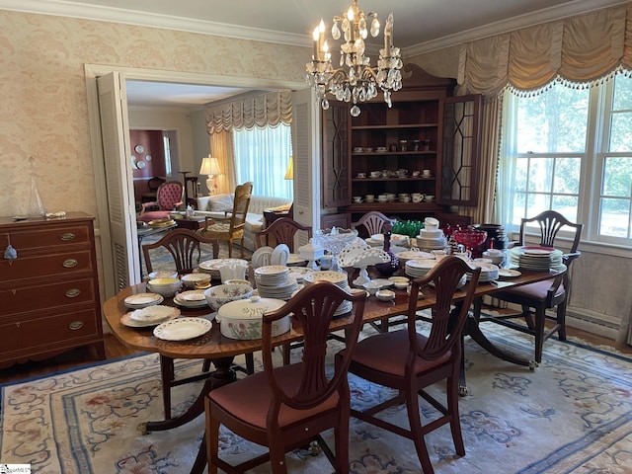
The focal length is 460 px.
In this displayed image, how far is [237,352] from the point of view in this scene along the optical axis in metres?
1.69

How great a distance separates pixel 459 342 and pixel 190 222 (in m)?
5.55

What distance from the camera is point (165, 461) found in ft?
7.36

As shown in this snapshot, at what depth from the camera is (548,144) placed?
13.3ft

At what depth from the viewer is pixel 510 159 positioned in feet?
14.1

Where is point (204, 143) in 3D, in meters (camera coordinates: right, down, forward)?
(-2.50, -2.10, 10.42)

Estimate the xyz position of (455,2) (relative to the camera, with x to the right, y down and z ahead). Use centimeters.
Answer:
(105, -177, 349)

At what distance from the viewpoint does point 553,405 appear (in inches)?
106

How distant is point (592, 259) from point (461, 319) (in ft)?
7.53

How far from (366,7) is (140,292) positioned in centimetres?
271

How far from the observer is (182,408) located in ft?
8.90

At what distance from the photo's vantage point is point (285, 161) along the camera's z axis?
302 inches

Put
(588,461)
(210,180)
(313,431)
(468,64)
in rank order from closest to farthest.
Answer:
1. (313,431)
2. (588,461)
3. (468,64)
4. (210,180)

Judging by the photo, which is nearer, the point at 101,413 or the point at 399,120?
the point at 101,413

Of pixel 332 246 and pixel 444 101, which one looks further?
pixel 444 101

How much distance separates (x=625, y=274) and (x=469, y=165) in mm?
1596

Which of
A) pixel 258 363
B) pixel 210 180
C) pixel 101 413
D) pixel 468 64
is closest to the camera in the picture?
pixel 101 413

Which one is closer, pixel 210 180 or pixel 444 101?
pixel 444 101

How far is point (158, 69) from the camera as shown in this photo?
3.78 meters

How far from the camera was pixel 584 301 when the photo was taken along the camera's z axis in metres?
3.88

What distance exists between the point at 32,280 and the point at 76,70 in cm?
160

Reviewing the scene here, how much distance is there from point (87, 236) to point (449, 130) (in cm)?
336

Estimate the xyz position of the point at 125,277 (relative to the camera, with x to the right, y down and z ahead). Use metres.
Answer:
(-1.49, 0.32, 3.63)
